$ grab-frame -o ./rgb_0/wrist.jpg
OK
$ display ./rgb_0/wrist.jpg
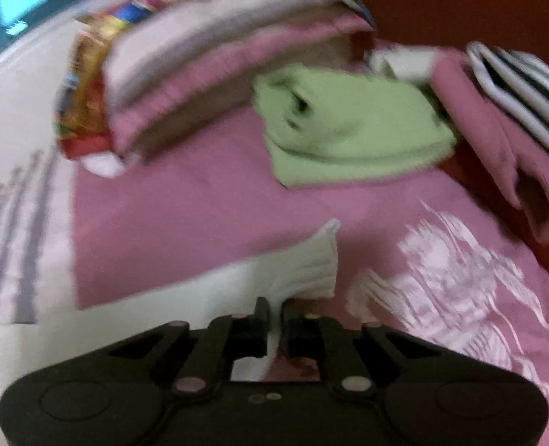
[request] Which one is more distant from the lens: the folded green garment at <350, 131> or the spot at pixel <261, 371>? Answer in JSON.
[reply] {"result": "folded green garment at <350, 131>"}
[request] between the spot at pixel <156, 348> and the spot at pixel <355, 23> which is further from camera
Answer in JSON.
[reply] {"result": "spot at pixel <355, 23>"}
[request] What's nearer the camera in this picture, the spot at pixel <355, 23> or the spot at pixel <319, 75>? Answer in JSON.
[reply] {"result": "spot at pixel <319, 75>"}
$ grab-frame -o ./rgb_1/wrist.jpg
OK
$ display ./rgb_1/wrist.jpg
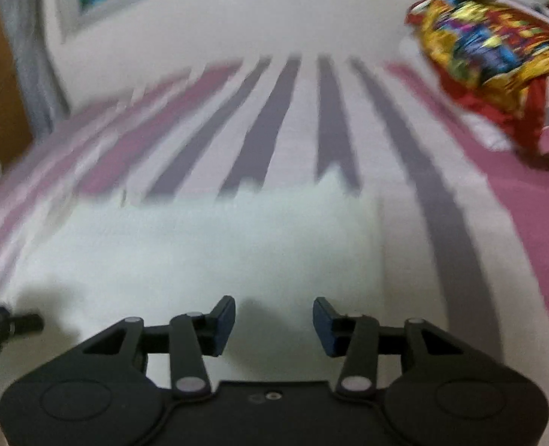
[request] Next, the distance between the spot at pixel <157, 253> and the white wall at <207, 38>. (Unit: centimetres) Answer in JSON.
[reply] {"result_cm": 94.9}
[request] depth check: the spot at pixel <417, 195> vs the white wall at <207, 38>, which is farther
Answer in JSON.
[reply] {"result": "white wall at <207, 38>"}
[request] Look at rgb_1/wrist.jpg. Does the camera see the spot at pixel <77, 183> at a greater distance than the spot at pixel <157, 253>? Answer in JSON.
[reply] {"result": true}
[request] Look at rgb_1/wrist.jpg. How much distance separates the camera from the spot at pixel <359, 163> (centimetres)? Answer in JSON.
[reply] {"result_cm": 31.2}
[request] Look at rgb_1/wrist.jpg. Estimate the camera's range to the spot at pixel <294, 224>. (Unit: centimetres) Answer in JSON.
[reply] {"result_cm": 23.6}
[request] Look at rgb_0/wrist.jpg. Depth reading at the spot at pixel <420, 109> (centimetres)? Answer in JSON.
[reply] {"result_cm": 23.1}
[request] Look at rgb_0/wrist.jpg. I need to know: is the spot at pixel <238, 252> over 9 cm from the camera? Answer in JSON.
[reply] {"result": true}
